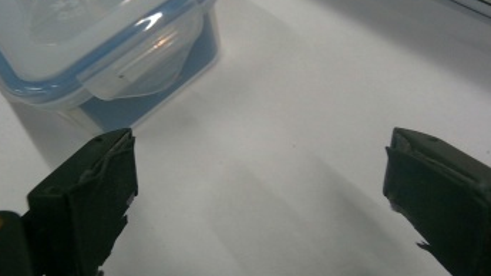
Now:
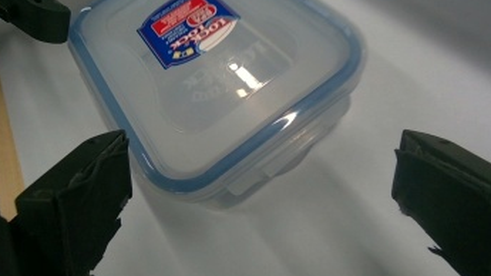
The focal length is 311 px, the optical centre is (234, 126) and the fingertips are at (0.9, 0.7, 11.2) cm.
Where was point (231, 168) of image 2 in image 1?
[89, 67]
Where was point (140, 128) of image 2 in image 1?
[5, 47]
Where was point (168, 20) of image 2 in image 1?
out of view
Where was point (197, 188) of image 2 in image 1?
[50, 83]
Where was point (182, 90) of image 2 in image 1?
[49, 12]
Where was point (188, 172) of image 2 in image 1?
[47, 75]
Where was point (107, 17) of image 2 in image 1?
out of view
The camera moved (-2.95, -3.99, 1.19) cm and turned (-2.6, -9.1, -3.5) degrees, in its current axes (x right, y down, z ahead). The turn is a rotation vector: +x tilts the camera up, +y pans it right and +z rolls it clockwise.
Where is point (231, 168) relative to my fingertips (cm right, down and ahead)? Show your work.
Same point in image 1: (89, 67)
Lens distortion: small
With the camera's turn undone = (89, 67) rotated by (2.6, 9.1, 3.5) degrees = (148, 49)
Disparity in y = 49 - 168 = -119 px
Pixels from centre = 49 - 126 = -77 px
Depth = (focal length * move down - pixels from centre * move ahead) / disparity = (311 * (-3.99) - (-77) * 1.19) / (-119) = (-1240.89 - (-91.63)) / (-119) = -1149.26 / (-119) = 9.7 cm
Right of the camera = (x - centre x) * depth / focal length = (231 - 234) * 9.7 / 311 = -0.1 cm
Down from the camera = (y - centre y) * depth / focal length = (168 - 126) * 9.7 / 311 = 1.3 cm
From the fingertips = (right, down, depth) - fingertips = (-0.1, 1.3, 9.7) - (0.9, 0.7, 11.2) = (-1.0, 0.6, -1.5) cm
Between the fingers? yes
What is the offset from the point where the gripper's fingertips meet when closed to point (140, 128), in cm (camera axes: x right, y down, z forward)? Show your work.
Same point in image 1: (5, 47)
Lens distortion: small
With the camera's turn undone = (5, 47) rotated by (2.6, 9.1, 3.5) degrees = (76, 29)
Disparity in y = 29 - 128 = -99 px
Pixels from centre = 29 - 126 = -97 px
Depth = (focal length * move down - pixels from centre * move ahead) / disparity = (311 * (-3.99) - (-97) * 1.19) / (-99) = (-1240.89 - (-115.43)) / (-99) = -1125.46 / (-99) = 11.4 cm
Right of the camera = (x - centre x) * depth / focal length = (140 - 234) * 11.4 / 311 = -3.4 cm
Down from the camera = (y - centre y) * depth / focal length = (128 - 126) * 11.4 / 311 = 0.1 cm
From the fingertips = (right, down, depth) - fingertips = (-3.4, 0.1, 11.4) - (0.9, 0.7, 11.2) = (-4.3, -0.6, 0.2) cm
Between the fingers? maybe
